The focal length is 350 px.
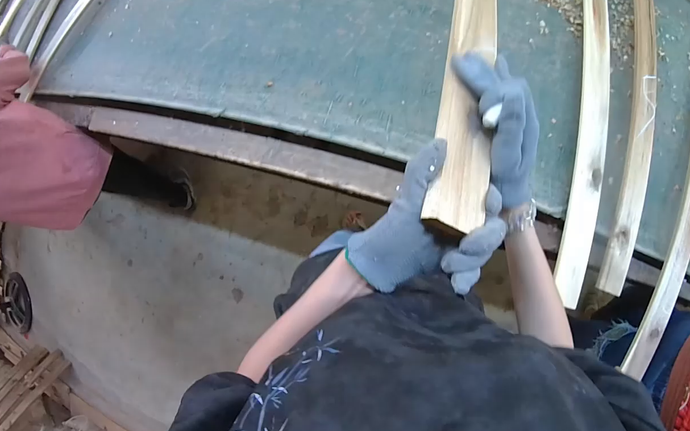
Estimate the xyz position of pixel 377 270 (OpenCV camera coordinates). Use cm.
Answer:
(2.5, 4.2, 26.7)

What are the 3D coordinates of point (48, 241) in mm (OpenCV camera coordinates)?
(-1735, 96, 1476)

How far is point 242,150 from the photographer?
0.57 m

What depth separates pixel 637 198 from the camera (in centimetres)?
45.6

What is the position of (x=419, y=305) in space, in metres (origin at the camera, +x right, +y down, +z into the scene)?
(0.066, 0.080, 0.300)

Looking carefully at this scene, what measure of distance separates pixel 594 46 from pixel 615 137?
0.586 feet

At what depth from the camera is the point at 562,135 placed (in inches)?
20.39

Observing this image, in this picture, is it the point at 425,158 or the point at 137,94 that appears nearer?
the point at 425,158

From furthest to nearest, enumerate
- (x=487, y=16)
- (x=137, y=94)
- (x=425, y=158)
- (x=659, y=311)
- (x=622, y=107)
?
(x=137, y=94)
(x=622, y=107)
(x=659, y=311)
(x=487, y=16)
(x=425, y=158)

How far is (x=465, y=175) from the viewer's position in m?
0.25

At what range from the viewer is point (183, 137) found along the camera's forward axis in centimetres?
59.0

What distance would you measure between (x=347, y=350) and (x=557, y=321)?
0.24 m

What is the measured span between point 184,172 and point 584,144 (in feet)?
4.47

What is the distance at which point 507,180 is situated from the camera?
0.879 ft

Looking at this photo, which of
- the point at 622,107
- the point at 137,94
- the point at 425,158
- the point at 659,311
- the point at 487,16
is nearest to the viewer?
the point at 425,158

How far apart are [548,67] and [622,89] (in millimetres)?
182

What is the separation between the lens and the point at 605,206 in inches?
19.81

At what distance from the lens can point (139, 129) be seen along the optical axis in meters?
0.60

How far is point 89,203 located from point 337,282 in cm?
79.5

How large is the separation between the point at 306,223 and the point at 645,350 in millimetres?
1158

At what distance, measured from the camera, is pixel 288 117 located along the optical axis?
550 millimetres

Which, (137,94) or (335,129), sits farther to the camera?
(137,94)

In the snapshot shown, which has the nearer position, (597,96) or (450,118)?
(450,118)
